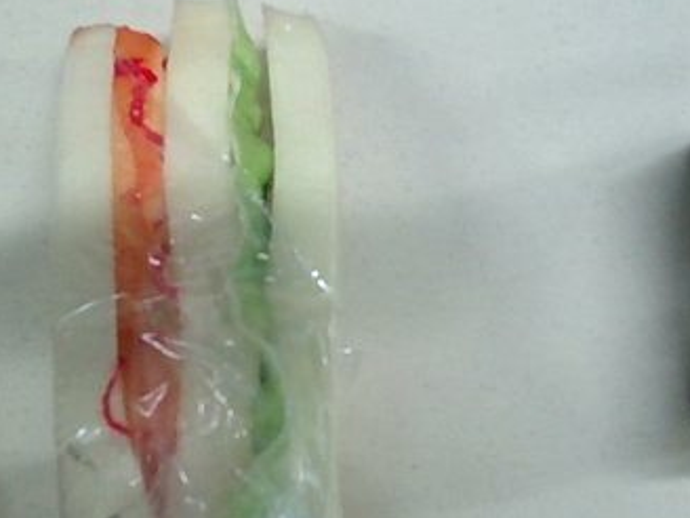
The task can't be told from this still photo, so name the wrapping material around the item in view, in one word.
Plastic
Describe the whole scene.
A layered sandwich with pale bread and orange-red and green fillings stands out on the left, partly covered in shiny clear wrap. It is on a plain pale surface. A dark, blurry shape shows at the right edge.
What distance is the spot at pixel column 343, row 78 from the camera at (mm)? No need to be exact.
187
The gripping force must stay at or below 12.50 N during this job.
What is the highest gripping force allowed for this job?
The highest gripping force allowed is 12.50 N.
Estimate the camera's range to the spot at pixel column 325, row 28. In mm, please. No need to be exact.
185
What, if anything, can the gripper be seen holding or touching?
Nothing that can be seen
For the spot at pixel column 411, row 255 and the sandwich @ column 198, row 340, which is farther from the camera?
spot at pixel column 411, row 255
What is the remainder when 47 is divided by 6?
The remainder is 5
